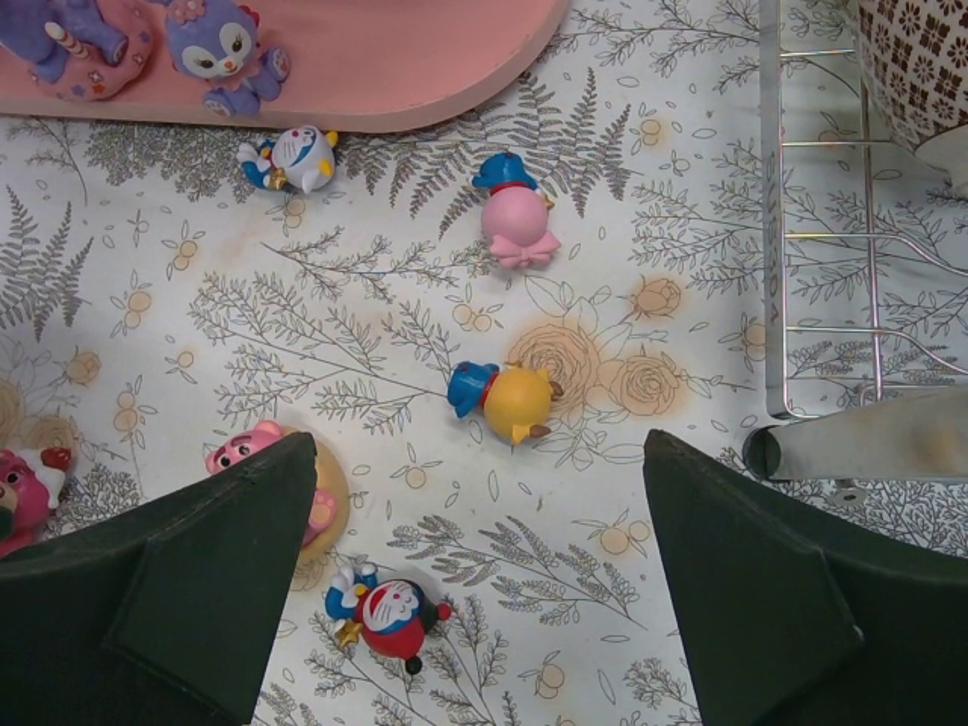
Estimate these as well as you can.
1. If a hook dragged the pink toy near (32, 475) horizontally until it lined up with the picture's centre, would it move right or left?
right
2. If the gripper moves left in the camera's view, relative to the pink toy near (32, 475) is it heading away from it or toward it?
toward it
